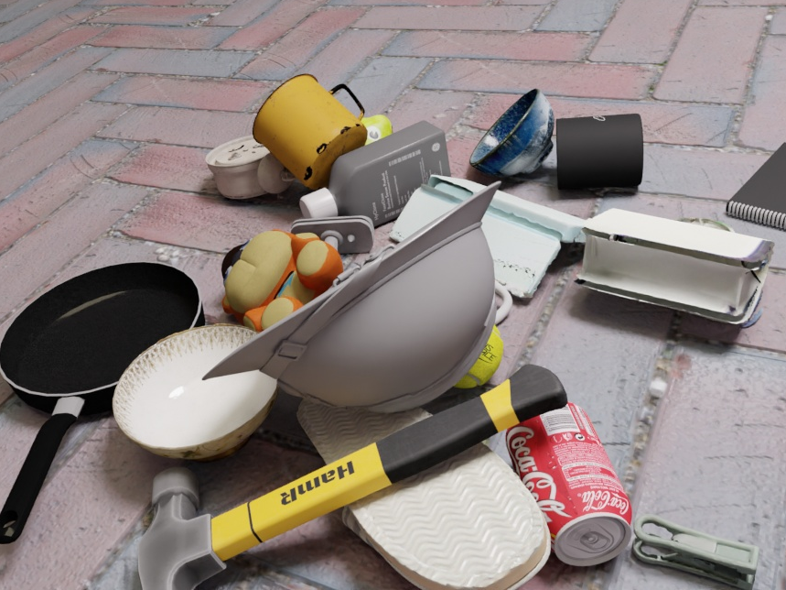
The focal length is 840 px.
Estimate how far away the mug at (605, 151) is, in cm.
93.7
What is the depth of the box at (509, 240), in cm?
87.3
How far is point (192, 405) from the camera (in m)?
0.679
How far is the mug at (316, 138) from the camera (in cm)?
96.6
